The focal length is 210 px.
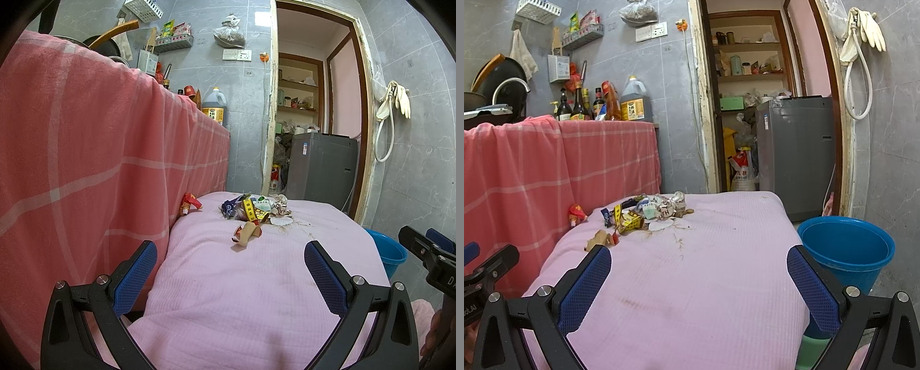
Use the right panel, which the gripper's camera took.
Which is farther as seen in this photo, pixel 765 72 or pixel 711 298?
pixel 765 72

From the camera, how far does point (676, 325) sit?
0.559 feet

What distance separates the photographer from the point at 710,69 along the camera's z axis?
36.91 inches

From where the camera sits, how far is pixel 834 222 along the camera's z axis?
49.5cm

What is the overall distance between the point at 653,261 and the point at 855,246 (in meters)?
0.558

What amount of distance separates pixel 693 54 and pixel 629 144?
0.549m

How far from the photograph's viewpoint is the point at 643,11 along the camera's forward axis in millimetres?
747

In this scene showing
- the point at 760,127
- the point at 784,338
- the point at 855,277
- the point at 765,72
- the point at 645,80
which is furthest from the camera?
the point at 765,72

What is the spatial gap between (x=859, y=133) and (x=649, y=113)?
3.414ft

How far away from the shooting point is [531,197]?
0.997ft

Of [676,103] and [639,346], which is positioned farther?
[676,103]

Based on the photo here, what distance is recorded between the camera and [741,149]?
1904 millimetres

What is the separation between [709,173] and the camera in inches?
38.77

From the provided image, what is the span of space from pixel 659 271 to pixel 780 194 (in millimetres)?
1216

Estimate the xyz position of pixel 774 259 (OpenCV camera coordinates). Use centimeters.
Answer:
(11.0, 9.9, 25.3)

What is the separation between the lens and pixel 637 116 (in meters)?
0.886

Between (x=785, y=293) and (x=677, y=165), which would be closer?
(x=785, y=293)

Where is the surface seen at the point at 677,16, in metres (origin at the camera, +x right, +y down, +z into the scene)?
(-0.077, -0.855, 0.802)

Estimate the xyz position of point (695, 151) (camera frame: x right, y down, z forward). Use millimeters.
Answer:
(15, -157, 967)

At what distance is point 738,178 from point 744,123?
1.703 feet

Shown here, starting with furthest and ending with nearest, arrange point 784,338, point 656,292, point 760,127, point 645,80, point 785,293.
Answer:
point 760,127 > point 645,80 > point 656,292 > point 785,293 > point 784,338

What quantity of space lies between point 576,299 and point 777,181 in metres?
1.351

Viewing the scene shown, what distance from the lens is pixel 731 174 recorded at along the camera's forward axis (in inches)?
75.04
